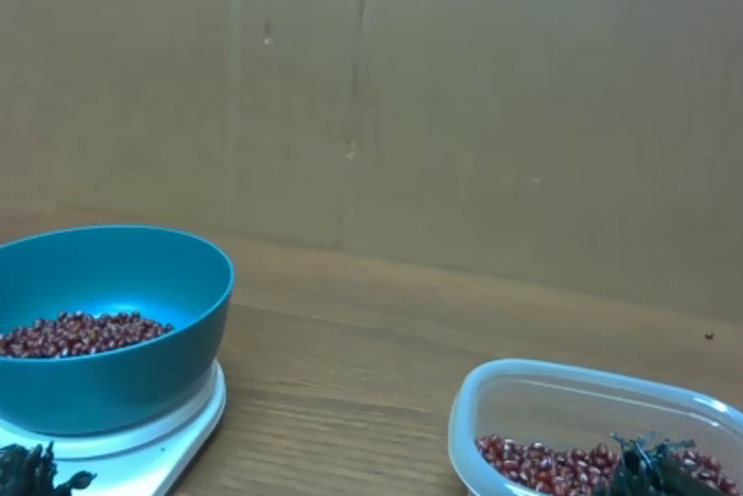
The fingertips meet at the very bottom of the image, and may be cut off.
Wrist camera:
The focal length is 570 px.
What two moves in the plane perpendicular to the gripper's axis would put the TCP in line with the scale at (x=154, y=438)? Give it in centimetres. left 10.1; down 14.9
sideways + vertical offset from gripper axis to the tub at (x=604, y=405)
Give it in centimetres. right 15.6; down 13.8
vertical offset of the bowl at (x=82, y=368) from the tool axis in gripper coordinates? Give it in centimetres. down 8.3
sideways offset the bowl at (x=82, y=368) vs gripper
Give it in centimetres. left 11.9
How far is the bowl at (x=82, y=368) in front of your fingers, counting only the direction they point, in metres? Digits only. 0.151
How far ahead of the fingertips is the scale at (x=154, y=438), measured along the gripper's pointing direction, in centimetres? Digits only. 17.8
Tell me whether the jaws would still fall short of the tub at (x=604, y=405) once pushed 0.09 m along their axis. yes
